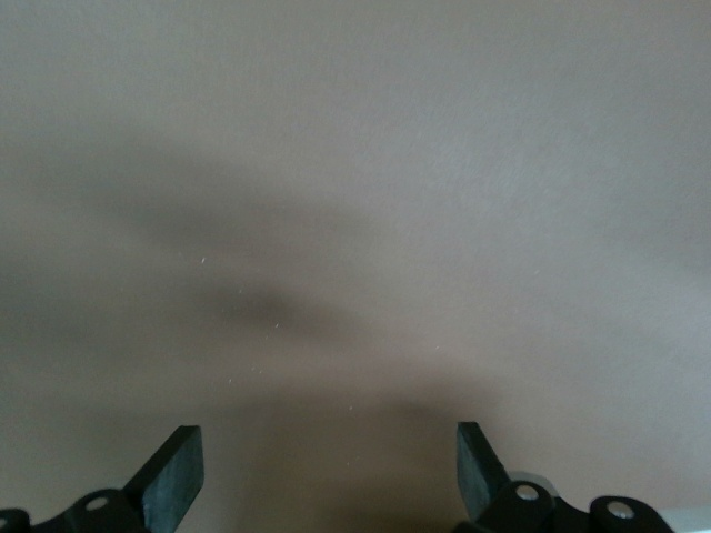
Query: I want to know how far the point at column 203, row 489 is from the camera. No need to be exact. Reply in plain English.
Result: That's 313 mm.
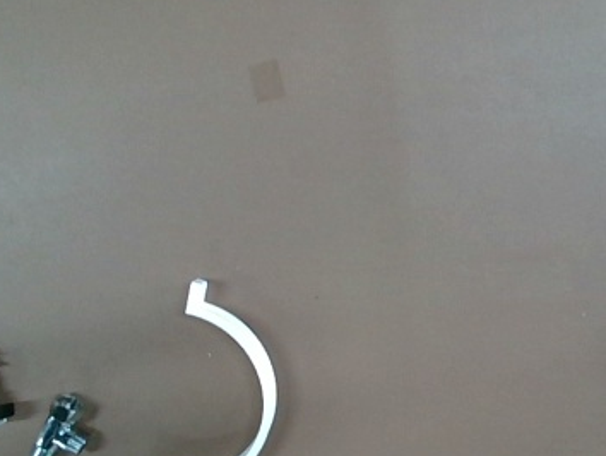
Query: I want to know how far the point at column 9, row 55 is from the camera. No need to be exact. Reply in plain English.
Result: That's 548 mm.
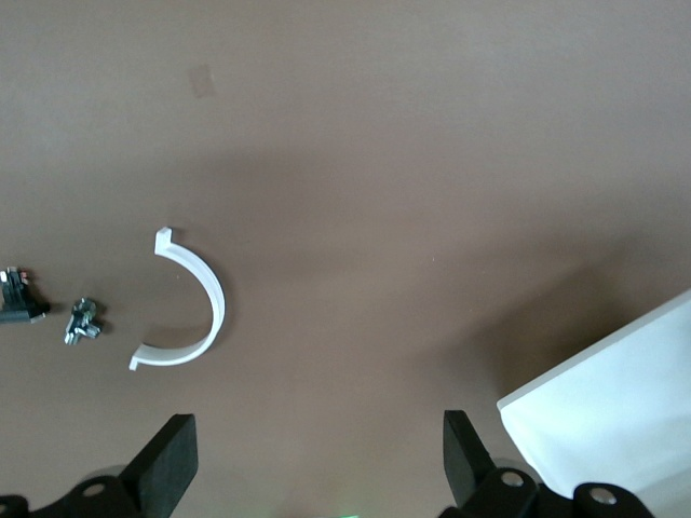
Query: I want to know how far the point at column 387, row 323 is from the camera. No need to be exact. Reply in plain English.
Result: That's 523 mm.
